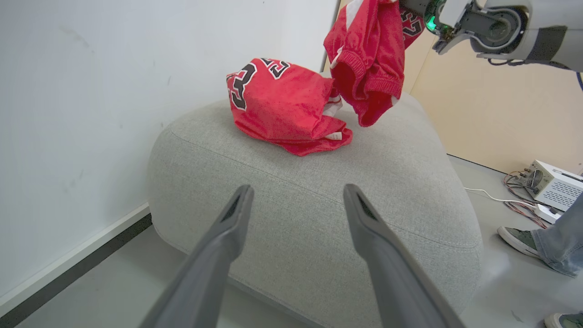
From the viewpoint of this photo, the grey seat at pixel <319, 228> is 0.29 m away.
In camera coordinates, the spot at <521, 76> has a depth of 1.15 m.
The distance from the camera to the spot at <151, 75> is 0.44 m.
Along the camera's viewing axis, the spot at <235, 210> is 0.09 m out.
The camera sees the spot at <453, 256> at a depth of 0.27 m.
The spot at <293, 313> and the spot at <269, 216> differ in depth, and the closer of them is the spot at <269, 216>.
